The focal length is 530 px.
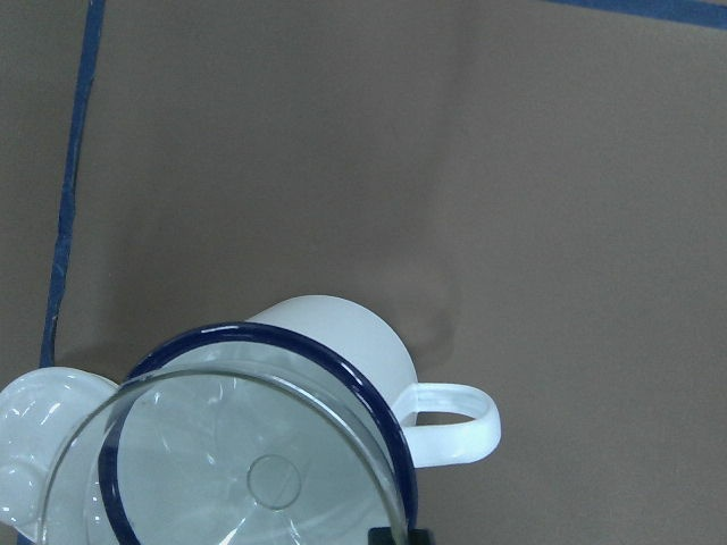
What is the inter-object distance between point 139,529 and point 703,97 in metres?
0.287

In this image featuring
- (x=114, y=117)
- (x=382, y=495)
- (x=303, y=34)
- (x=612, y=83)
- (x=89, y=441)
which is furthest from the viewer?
(x=114, y=117)

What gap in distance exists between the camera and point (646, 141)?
234mm

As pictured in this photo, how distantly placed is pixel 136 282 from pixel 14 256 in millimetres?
79

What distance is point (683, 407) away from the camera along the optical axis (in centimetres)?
24.3

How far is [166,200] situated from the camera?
0.921 ft

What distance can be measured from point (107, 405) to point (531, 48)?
23.0cm

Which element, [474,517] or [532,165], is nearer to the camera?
[532,165]

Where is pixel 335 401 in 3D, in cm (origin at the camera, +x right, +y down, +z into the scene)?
(-0.9, 4.1, 16.9)

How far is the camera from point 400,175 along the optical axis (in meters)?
0.256

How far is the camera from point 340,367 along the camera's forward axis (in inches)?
6.59

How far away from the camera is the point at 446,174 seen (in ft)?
0.826

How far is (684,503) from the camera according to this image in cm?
24.8

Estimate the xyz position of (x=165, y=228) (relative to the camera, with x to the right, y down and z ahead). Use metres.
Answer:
(-0.106, -0.025, 0.283)

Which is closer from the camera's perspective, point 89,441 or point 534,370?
point 89,441

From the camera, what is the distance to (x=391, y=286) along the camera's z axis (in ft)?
0.863

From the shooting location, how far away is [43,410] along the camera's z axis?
28.5 centimetres

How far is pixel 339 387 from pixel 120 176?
0.626 ft

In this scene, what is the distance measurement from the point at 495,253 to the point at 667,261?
7.5 cm

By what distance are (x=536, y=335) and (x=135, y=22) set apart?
258 mm

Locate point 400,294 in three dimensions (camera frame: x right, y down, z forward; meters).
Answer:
(0.018, 0.010, 0.263)

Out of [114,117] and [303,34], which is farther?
[114,117]

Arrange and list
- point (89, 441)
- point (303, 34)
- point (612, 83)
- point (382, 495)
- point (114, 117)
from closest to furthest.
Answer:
point (382, 495)
point (89, 441)
point (612, 83)
point (303, 34)
point (114, 117)
